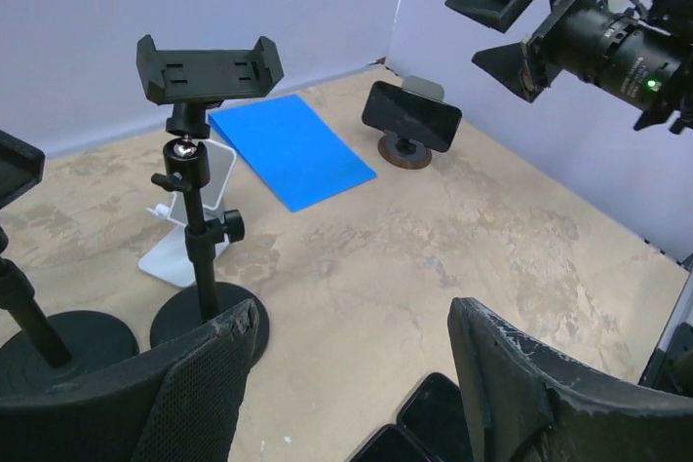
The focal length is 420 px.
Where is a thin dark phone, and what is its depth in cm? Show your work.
Pixel: (402, 112)
Edge pixels: (368, 100), (456, 132)
Size in the image = sqrt((456 - 368)**2 + (132 - 100)**2) = 94 px
Real size ~ 14.4 cm
Distance from the camera = focal length * real size / size in the image = 420 * 14.4 / 94 = 64.3 cm
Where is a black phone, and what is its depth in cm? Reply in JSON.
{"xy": [390, 448], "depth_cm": 37.9}
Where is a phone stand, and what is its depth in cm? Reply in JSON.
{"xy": [68, 345], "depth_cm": 36.9}
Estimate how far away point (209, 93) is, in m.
0.23
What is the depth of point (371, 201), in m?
0.61
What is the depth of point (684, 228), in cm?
69.9
